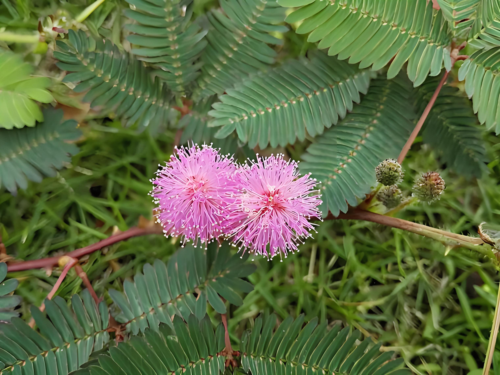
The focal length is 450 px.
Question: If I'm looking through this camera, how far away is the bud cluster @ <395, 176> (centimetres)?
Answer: 9

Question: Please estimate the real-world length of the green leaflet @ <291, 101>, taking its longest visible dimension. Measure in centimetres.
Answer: 4

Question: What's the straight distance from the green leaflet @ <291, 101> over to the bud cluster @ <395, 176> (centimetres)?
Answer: 3

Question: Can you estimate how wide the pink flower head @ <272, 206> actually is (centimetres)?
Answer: 2

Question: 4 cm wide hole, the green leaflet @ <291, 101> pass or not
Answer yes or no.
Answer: Yes

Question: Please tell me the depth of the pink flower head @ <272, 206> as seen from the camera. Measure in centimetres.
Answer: 9

